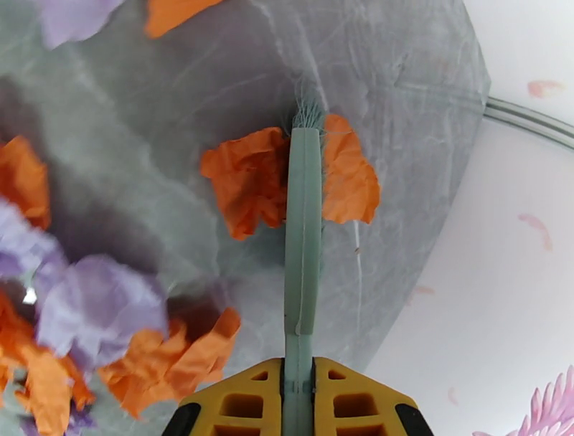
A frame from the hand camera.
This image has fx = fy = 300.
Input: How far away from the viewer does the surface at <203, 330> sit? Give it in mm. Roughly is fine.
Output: Roughly 172 mm.
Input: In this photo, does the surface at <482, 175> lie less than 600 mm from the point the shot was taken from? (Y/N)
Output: Y
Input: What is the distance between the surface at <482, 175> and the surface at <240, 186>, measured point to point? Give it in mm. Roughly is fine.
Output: 446 mm
